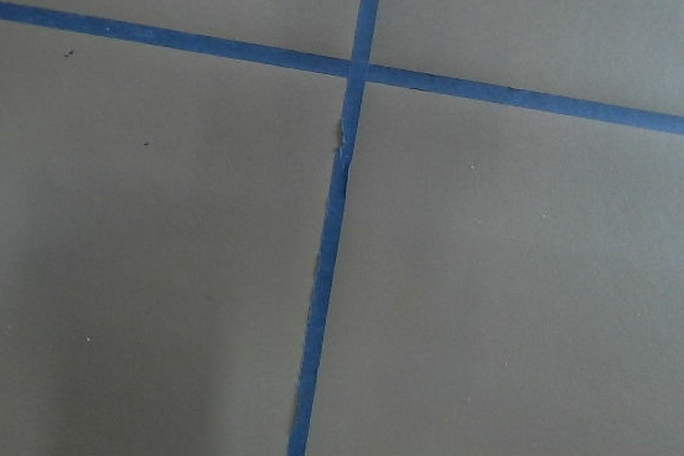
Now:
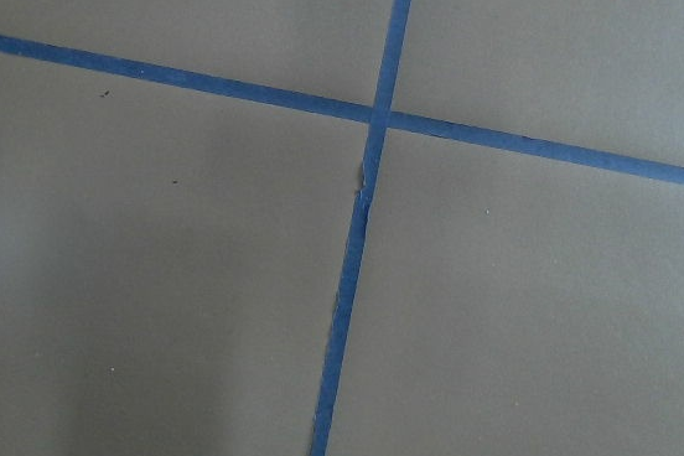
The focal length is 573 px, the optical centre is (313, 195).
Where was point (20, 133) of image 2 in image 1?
out of view
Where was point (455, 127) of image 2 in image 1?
[437, 79]
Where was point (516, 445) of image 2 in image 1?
[505, 405]
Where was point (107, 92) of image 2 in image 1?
[71, 51]
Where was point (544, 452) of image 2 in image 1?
[535, 412]
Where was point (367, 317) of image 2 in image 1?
[349, 279]
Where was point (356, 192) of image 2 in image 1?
[335, 150]
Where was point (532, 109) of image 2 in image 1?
[516, 58]
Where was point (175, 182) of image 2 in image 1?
[145, 144]
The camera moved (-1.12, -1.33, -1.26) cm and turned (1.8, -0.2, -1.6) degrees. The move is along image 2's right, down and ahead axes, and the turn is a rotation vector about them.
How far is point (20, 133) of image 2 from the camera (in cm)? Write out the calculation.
Match in image 1: out of view, so can't triangulate
Depth by eye ≈ 32.9 cm
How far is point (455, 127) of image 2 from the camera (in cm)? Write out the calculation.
Match in image 1: (437, 79)
Lens distortion: small
Corrected for the turn = (437, 79) rotated by (-1.8, 0.2, 1.6) degrees = (441, 101)
Shift in y = 101 − 127 = -26 px
Pixels from centre = 101 − 195 = -94 px
Depth = (focal length × move down − pixels from centre × move ahead) / shift = (573 × (-1.33) − (-94) × (-1.26)) / (-26) = (-762.09 − 118.44) / (-26) = -880.53 / (-26) = 33.9 cm
